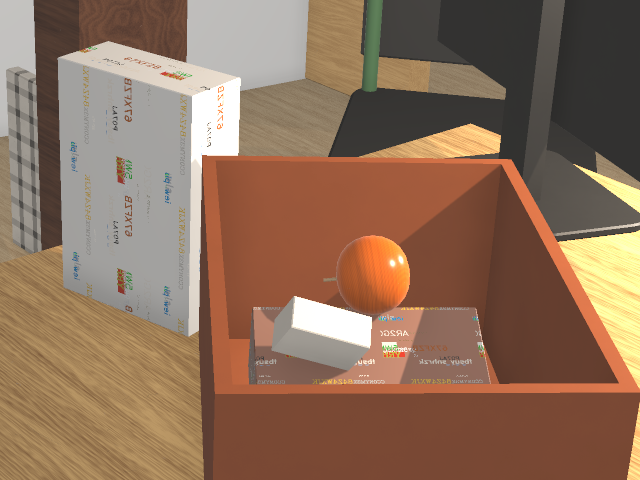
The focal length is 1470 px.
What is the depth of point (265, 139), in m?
3.734
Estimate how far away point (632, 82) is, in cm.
138.8
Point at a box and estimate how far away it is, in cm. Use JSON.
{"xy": [321, 333], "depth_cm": 105.1}
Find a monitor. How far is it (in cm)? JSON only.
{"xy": [565, 86], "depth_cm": 150.4}
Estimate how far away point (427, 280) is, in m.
1.271
